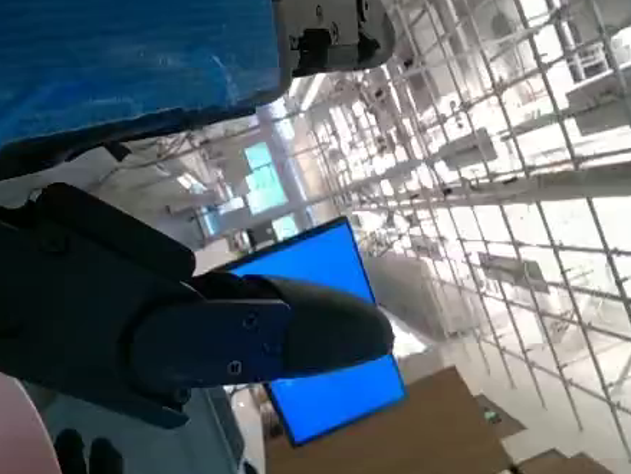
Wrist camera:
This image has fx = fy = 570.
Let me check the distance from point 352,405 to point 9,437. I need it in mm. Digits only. 1314
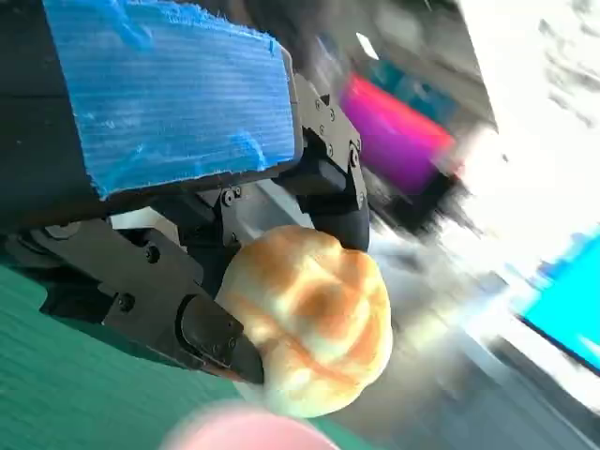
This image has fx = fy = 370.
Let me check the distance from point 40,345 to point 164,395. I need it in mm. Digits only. 123
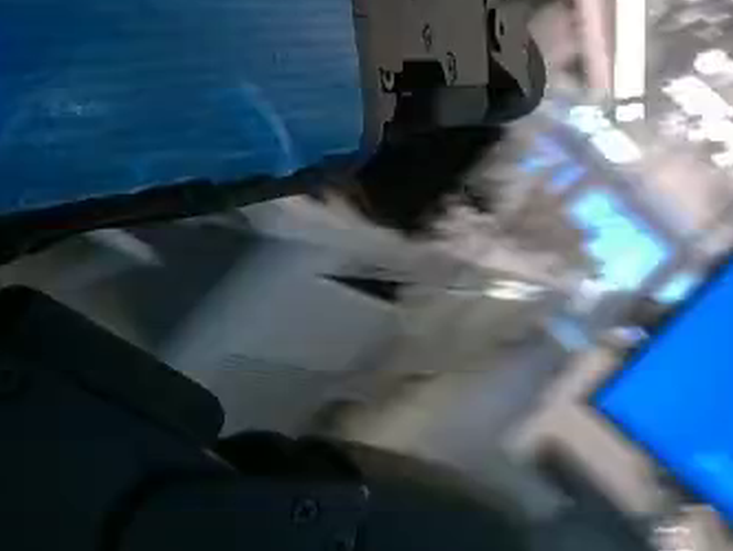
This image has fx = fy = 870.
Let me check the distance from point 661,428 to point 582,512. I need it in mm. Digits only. 313
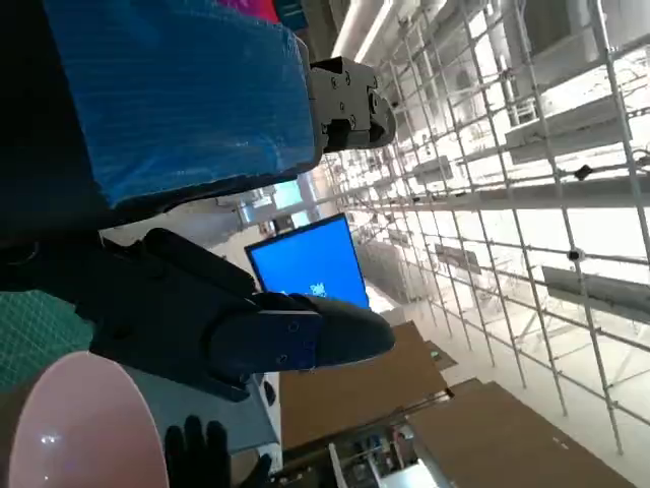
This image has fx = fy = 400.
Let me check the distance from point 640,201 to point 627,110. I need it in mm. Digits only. 540
